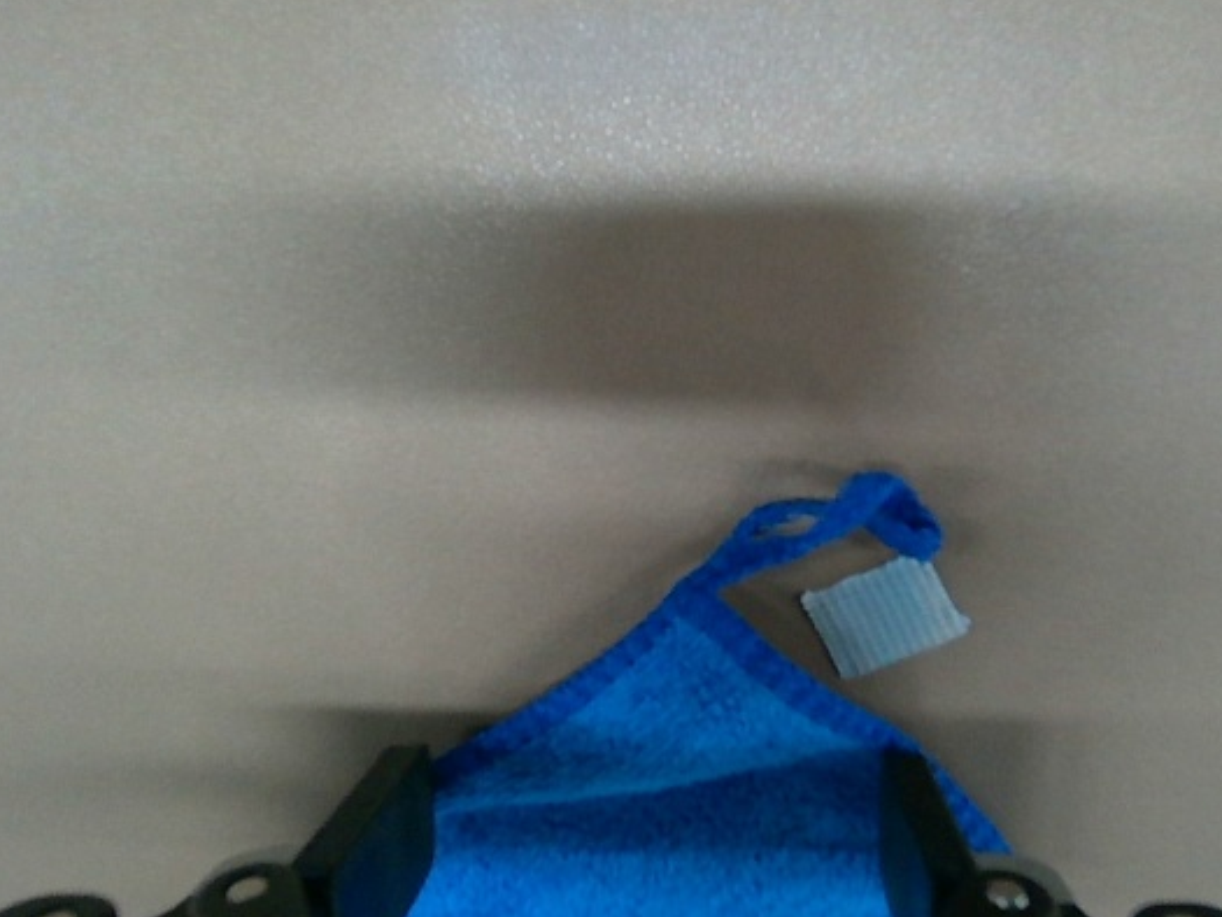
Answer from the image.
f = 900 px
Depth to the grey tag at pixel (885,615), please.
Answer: The depth is 148 mm.
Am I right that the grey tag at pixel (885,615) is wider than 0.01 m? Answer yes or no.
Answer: yes
